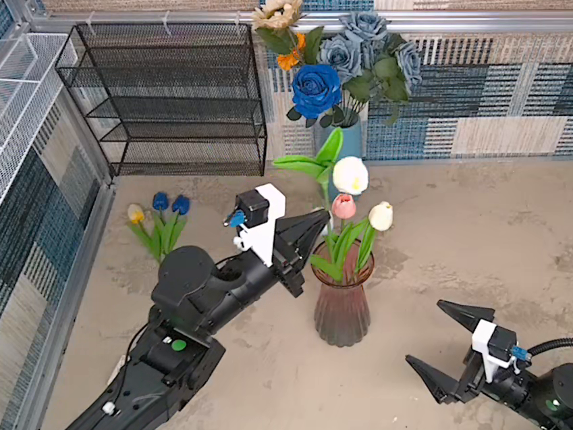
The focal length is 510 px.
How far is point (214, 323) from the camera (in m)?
0.589
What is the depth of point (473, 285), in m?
1.029
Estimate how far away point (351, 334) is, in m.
0.910
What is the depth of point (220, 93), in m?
1.126
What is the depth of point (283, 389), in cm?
89.5
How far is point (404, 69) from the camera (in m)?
0.898
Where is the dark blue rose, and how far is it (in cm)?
(317, 88), 71.7 cm
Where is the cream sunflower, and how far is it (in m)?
(274, 21), 0.865 m
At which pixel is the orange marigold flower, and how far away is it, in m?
(287, 62), 0.959 m
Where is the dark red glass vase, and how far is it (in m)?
(342, 310), 0.961 m
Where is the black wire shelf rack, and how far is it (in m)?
(165, 100), 1.131 m
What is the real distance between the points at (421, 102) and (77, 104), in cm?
75.9
